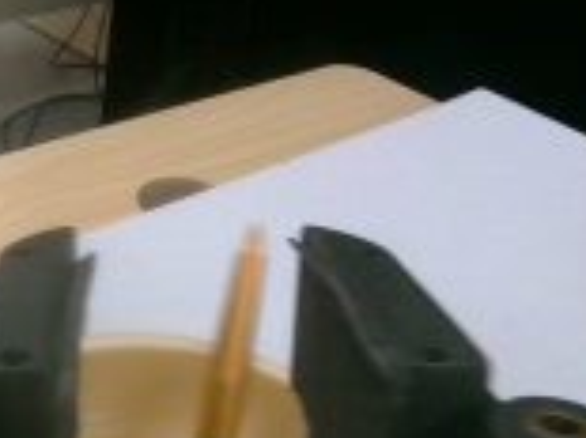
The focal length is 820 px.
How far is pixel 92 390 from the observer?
0.472 feet

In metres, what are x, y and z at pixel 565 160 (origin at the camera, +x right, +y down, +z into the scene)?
(0.148, -0.032, 0.507)

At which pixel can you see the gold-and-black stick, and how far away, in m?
[217,432], 0.128 m

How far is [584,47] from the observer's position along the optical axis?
1.100 meters

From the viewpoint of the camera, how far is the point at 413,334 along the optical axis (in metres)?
0.084

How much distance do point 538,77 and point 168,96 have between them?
638 mm

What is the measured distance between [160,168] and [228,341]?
31.7cm

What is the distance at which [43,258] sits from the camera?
0.333 ft

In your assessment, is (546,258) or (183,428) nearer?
(183,428)

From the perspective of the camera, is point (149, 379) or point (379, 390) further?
point (149, 379)

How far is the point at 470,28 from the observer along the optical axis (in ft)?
3.904

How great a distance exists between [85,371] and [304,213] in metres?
0.255

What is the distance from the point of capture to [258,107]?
1.734ft

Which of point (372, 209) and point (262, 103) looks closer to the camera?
point (372, 209)

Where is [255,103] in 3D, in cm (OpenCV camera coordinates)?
(-2.6, -7.3, 53.1)

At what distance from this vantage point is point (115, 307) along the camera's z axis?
11.84 inches

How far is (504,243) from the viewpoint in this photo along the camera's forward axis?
41.2 cm

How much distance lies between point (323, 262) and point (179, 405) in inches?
2.40
